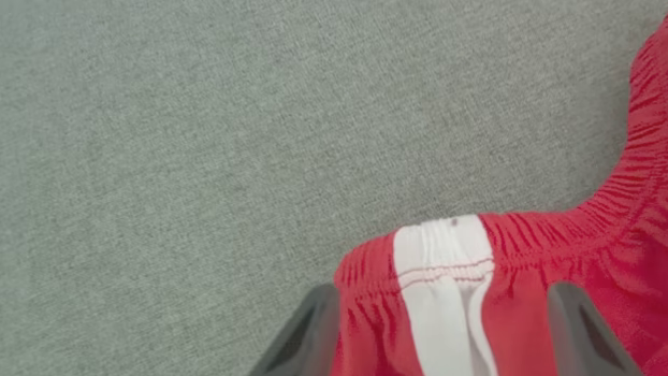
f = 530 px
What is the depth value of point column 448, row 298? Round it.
15 centimeters
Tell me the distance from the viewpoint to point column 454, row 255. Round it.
16 centimeters
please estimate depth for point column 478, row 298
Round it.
15 centimeters
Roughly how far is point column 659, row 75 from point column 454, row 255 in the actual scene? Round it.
10 centimeters
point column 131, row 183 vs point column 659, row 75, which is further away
point column 131, row 183
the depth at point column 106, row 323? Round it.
20 centimeters
